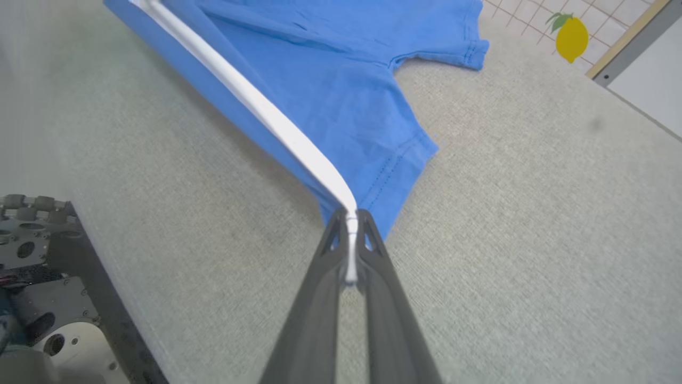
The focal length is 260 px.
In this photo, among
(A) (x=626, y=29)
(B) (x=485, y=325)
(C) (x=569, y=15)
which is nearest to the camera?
(B) (x=485, y=325)

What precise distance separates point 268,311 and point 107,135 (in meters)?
0.20

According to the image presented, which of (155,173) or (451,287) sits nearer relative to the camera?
(451,287)

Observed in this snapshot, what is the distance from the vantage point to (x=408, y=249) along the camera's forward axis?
6.73 inches

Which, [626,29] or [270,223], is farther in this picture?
[626,29]

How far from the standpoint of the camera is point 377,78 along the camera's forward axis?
0.21m

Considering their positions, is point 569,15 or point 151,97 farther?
point 569,15

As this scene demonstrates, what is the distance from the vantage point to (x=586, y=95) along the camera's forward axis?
0.27 meters

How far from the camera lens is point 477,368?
14.4cm

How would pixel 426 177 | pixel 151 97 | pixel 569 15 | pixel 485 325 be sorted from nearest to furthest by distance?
pixel 485 325 → pixel 426 177 → pixel 151 97 → pixel 569 15

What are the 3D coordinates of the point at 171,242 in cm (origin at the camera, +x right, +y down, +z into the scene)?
(-11.4, 3.5, 17.7)

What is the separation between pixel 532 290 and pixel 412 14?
0.885 feet

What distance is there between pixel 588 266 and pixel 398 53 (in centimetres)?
22.2

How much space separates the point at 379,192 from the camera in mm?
172

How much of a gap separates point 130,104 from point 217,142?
0.313 ft

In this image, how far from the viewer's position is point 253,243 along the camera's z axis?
17.3cm

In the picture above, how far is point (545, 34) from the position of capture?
0.68 meters

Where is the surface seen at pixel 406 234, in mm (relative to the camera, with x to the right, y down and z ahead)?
(44, 29, 175)

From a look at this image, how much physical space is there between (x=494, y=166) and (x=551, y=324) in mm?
111

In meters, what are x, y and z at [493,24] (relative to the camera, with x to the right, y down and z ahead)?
(0.188, -0.203, 0.316)

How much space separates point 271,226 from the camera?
0.18m

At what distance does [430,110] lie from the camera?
224mm

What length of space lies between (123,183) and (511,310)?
0.28 metres
